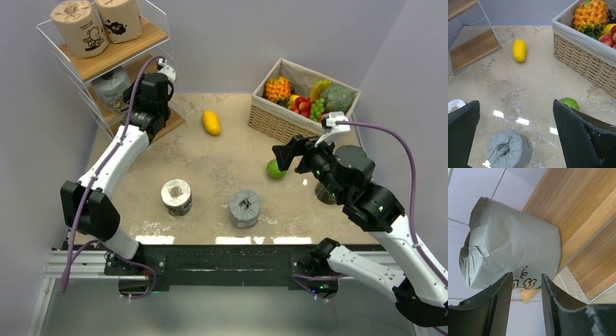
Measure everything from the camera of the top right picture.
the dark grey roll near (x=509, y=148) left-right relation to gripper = left
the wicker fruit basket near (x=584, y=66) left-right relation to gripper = right
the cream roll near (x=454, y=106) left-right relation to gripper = left
